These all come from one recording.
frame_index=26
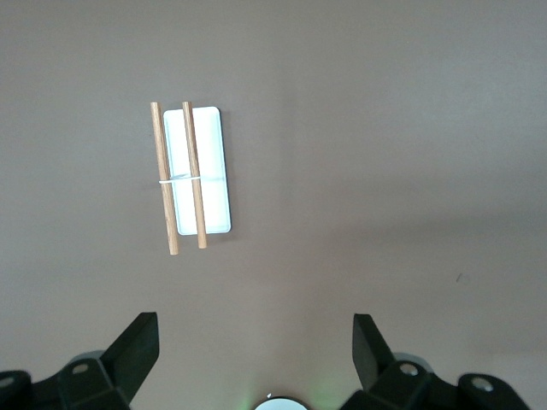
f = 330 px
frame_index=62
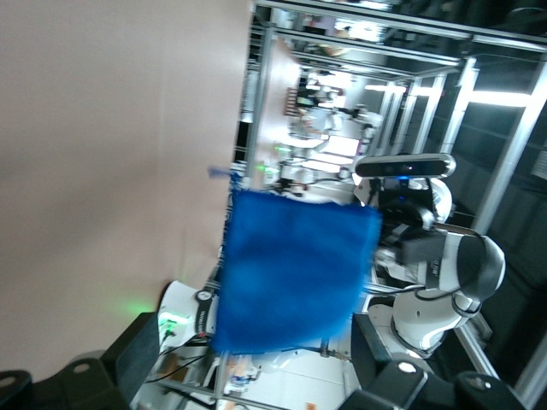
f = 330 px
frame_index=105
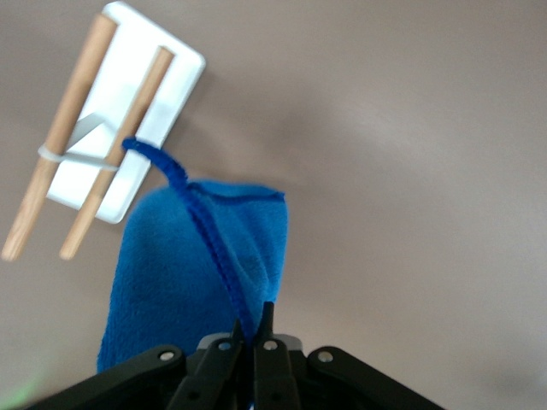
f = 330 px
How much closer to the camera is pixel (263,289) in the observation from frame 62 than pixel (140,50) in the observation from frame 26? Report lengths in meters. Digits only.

0.477

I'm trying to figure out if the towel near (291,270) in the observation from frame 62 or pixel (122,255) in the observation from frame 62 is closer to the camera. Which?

towel near (291,270) in the observation from frame 62

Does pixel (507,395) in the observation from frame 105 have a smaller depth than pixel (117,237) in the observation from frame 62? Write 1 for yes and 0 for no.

0

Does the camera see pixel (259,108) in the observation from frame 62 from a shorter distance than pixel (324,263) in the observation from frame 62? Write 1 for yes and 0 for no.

0

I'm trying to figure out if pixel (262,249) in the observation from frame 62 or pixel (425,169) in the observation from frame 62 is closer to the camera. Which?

pixel (262,249) in the observation from frame 62

